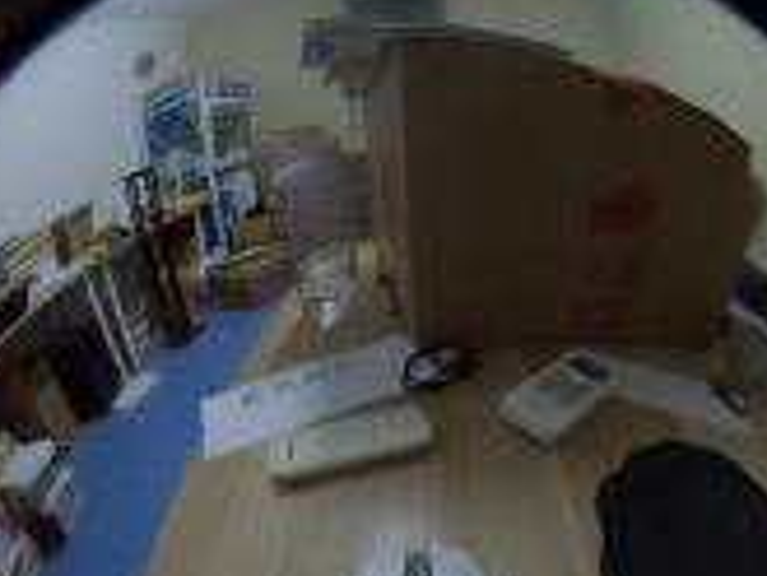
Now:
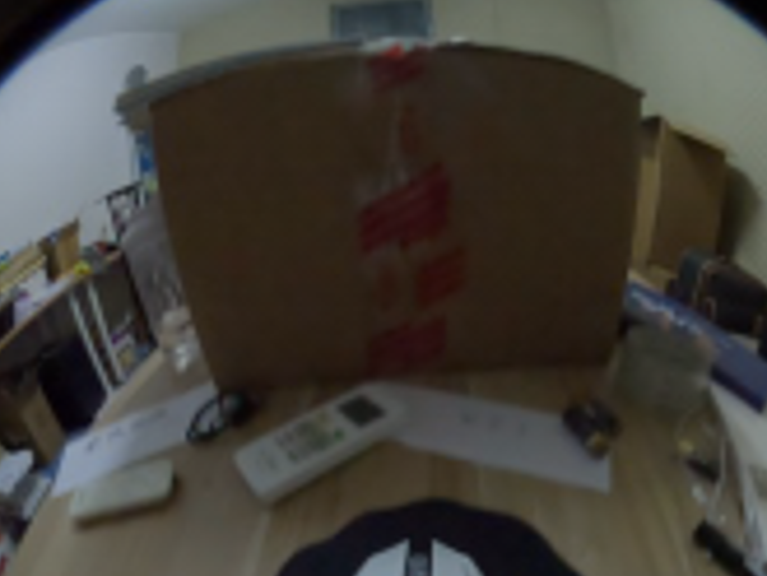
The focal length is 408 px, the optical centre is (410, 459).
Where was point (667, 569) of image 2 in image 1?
out of view
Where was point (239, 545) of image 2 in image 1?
[542, 483]
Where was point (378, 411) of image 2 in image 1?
[603, 370]
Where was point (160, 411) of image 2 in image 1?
[340, 363]
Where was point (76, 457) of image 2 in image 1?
[226, 413]
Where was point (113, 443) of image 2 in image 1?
[286, 396]
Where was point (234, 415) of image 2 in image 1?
[459, 368]
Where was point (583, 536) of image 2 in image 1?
[756, 465]
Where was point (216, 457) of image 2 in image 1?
[458, 405]
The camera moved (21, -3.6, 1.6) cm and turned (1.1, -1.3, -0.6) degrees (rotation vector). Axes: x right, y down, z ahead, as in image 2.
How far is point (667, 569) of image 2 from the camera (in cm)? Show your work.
Match in image 1: out of view, so can't triangulate
Depth by eye: about 21.8 cm
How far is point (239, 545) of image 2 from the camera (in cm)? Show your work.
Match in image 1: (542, 483)
Lens distortion: too large to triangulate
Depth by eye: about 25.0 cm
